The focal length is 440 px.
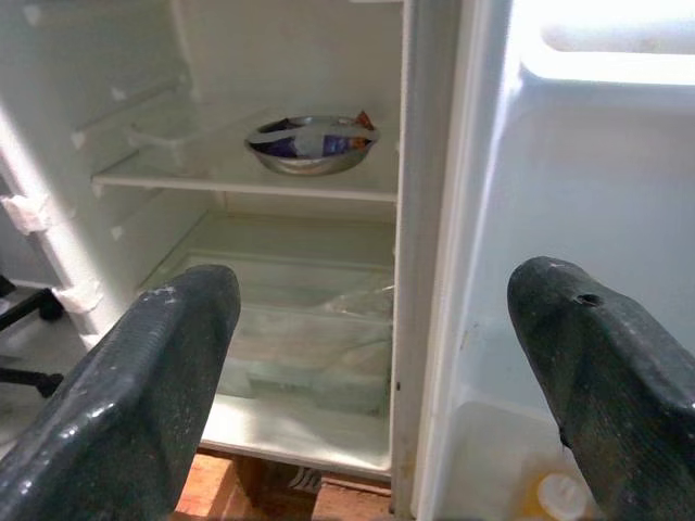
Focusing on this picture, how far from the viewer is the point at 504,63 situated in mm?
164

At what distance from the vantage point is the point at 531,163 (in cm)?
20.8

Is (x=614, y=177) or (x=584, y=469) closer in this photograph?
(x=584, y=469)

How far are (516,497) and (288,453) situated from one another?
329mm

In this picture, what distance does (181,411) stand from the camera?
0.229 feet

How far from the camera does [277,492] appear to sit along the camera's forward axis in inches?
31.31

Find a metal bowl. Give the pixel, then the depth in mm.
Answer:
[311, 141], 505 mm

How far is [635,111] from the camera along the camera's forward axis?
167 mm

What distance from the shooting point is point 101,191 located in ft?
1.757

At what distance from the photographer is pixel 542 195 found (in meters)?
0.225

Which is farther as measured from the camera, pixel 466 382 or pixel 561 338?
pixel 466 382

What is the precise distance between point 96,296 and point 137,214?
12.3 cm

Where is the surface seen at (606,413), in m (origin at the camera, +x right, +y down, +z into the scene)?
(0.040, 0.024, 0.068)

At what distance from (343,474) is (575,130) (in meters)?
0.596

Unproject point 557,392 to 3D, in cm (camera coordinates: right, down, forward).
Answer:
(4.0, 2.6, 8.3)

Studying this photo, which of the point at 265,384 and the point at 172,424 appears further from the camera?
the point at 265,384

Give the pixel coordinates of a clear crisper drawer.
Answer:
[315, 327]

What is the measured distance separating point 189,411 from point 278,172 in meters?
0.443

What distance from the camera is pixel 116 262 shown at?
573 millimetres
